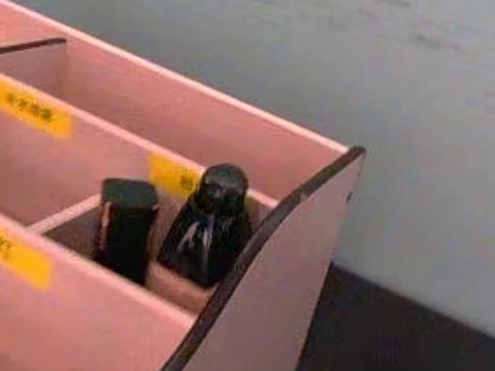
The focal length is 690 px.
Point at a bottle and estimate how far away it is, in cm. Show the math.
Location: (209, 235)
Endpoints: (182, 276), (243, 178)
Size in the image = √((243 − 182)² + (276 − 178)²) = 115 px
Real size ≈ 4.1 cm
Distance = focal length × real size / size in the image = 690 × 4.1 / 115 = 24.6 cm
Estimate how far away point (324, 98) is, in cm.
44.9
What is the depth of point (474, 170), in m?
0.431
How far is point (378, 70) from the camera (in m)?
0.429
